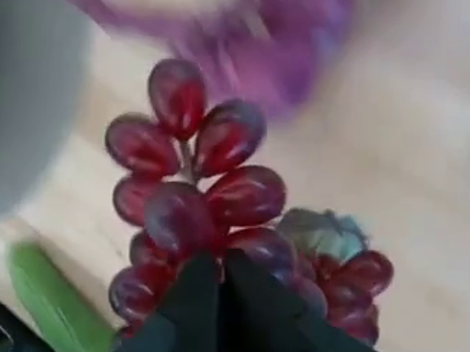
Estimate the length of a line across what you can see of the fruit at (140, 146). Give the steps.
Real size ≈ 2.3 cm
Endpoints: (114, 120), (169, 175)
Size in pixels = √((169 − 114)² + (175 − 120)²) = 78 px
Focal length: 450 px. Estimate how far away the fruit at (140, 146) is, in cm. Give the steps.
Distance from the camera = focal length × real size ÷ size in pixels = 450 × 2.3 ÷ 78 = 13.3 cm
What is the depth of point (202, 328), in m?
0.07
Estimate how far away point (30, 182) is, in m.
0.37
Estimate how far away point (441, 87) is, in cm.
23.0
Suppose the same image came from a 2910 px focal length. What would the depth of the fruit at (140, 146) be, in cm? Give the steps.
Distance from the camera = focal length × real size ÷ size in pixels = 2910 × 2.3 ÷ 78 = 85.8 cm
